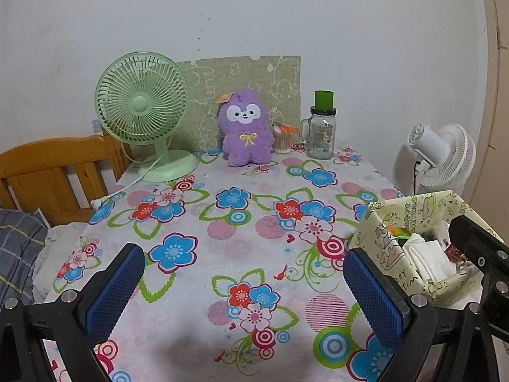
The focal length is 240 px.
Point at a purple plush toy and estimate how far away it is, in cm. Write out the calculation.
Position in the image: (243, 118)
Opposite edges: (223, 132), (268, 124)
Span in the image = sqrt((268 - 223)**2 + (132 - 124)**2) = 46 px
Actual span ~ 12.4 cm
Distance = focal length * actual span / span in the image = 240 * 12.4 / 46 = 64.7 cm
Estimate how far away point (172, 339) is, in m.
0.236
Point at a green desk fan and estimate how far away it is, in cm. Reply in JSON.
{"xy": [141, 93], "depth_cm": 45.0}
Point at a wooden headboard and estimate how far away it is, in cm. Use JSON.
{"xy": [54, 196], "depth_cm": 74.5}
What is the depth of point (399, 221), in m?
0.302
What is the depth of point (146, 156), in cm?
75.3
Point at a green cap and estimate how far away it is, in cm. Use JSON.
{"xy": [322, 97], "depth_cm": 58.4}
